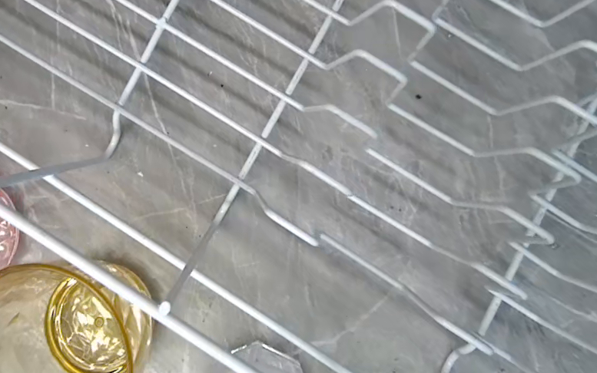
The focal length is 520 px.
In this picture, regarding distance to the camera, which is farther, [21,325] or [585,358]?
[585,358]

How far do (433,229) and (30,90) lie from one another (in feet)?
0.823

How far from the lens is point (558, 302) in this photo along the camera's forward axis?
1.022 ft

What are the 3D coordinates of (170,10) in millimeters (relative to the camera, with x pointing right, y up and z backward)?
(-72, 93, -277)

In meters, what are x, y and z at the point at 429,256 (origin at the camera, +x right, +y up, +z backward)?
(0.073, -0.036, -0.308)

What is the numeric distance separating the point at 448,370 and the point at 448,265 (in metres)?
0.054

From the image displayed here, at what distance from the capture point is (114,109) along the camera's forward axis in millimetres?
296

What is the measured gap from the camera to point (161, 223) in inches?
11.85

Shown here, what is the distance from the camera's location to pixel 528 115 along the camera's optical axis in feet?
1.019

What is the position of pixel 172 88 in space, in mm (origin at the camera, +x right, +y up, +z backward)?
(-75, 55, -296)

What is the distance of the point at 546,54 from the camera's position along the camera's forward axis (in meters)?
0.311

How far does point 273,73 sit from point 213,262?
11.0 centimetres

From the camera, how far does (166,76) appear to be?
30.0cm

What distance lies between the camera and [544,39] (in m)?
0.311

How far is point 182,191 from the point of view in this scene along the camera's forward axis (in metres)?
0.301

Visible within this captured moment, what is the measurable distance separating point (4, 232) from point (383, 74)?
239 mm

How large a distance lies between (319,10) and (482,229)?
15.2 centimetres

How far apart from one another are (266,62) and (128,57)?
0.266ft

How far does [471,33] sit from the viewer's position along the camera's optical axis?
1.013 feet
